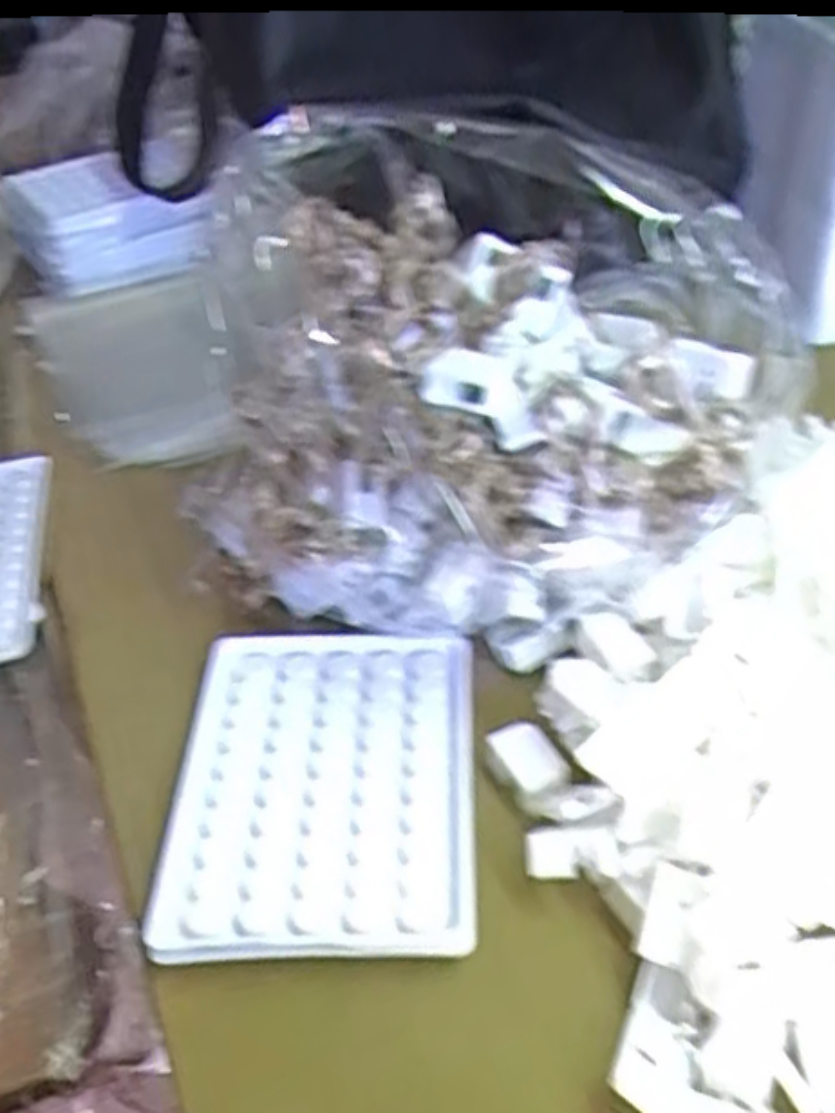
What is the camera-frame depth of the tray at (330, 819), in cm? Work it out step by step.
Edge pixels: (157, 859), (476, 857)
Physical size across the line of sight ≈ 10.7 cm
Apparent size = √((476 - 157)² + (859 - 857)²) = 319 px
Focal length ≈ 1100 px
Distance = focal length × physical size / apparent size = 1100 × 10.7 / 319 = 36.9 cm
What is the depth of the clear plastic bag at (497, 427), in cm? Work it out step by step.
Edge pixels: (239, 392), (804, 392)
Physical size across the line of sight ≈ 21.4 cm
Apparent size = 804 - 239 = 565 px
Distance = focal length × physical size / apparent size = 1100 × 21.4 / 565 = 41.7 cm
